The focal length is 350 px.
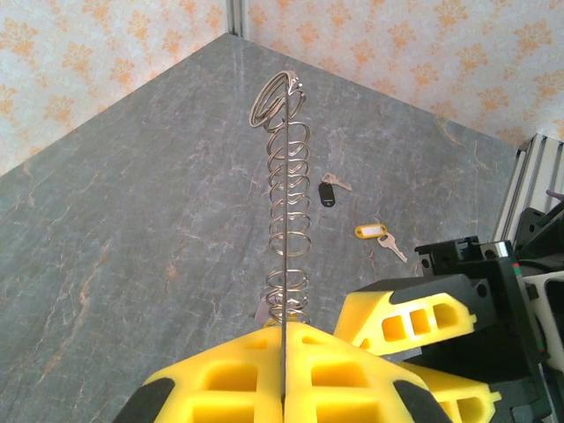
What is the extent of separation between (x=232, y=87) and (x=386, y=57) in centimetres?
33.9

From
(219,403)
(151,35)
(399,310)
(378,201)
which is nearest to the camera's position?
(219,403)

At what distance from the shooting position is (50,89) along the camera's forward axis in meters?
0.576

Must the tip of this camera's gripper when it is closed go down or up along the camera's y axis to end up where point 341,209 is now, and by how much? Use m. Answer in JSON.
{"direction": "up", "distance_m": 0.040}

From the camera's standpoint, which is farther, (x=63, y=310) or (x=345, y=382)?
(x=63, y=310)

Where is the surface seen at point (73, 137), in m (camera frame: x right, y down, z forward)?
(-0.365, -0.133, 0.615)

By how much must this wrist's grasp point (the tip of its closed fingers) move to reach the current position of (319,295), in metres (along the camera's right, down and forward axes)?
(0.054, 0.076, 0.368)

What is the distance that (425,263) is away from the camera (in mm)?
214

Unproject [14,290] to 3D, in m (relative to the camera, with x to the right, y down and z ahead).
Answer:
(-0.342, 0.101, 0.445)

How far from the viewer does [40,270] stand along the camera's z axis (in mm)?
463

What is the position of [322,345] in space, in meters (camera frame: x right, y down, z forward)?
(0.010, 0.030, 0.078)

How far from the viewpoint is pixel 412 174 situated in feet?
1.966

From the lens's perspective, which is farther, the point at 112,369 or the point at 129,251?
the point at 129,251

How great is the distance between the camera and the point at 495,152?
2.109ft

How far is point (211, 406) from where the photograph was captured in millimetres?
59

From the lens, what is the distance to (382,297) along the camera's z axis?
153mm

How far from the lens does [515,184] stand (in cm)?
59.9

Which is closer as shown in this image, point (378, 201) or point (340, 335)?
point (340, 335)

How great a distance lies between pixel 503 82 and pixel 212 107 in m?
0.559

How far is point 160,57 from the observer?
745 mm

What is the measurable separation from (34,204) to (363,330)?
0.560 m

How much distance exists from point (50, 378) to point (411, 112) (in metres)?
0.728

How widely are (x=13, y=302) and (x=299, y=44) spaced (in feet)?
2.523

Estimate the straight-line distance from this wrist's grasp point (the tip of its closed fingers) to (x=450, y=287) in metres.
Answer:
0.098

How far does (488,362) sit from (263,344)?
0.146 meters

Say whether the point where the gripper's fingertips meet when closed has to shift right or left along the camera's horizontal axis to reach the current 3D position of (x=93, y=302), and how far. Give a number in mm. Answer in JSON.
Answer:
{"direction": "left", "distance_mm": 237}

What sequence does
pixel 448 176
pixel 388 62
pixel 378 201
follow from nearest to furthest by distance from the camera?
pixel 378 201 → pixel 448 176 → pixel 388 62
